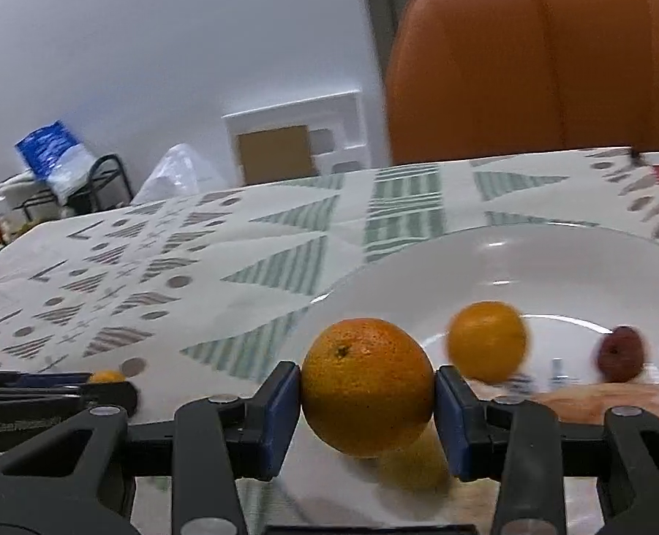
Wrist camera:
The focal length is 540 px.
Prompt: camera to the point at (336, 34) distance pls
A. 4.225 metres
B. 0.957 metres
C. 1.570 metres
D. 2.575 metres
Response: C

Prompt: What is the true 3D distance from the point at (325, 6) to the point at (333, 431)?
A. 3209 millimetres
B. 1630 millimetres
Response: B

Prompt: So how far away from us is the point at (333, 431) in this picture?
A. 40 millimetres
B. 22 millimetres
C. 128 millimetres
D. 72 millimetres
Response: C

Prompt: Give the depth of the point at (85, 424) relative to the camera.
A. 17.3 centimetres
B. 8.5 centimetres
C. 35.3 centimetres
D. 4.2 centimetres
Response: B

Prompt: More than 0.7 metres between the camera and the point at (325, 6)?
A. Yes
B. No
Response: A

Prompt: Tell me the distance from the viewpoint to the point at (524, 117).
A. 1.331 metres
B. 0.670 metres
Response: B

